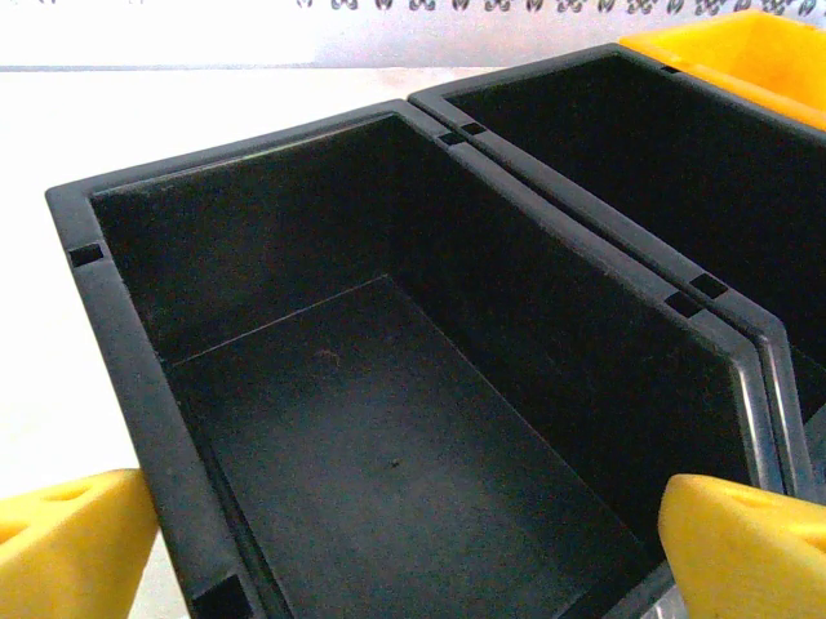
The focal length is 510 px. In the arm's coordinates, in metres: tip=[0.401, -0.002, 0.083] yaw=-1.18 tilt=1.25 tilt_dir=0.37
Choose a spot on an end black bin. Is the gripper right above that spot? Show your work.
End black bin: pixel (408, 396)
Going straight down, the gripper lands at: (391, 609)
Error right in the image ≈ 0.004 m
Error up in the image ≈ 0.071 m
Image right, in the arm's axes = (cos(yaw), sin(yaw)) = (cos(-1.18), sin(-1.18)) = (0.381, -0.925)
Image up, in the arm's axes = (-sin(yaw), cos(yaw)) = (0.925, 0.381)
Move = error right * image right + error up * image up = 0.004 * (0.381, -0.925) + 0.071 * (0.925, 0.381) = (0.067, 0.023) m
Goal = tip + move = (0.401, -0.002) + (0.067, 0.023) = (0.468, 0.021) m
Distance to move = sqrt(0.067^2 + 0.023^2) = 0.071 m
Lined up (within 0.02 m)? 0.071 >= 0.02, so no
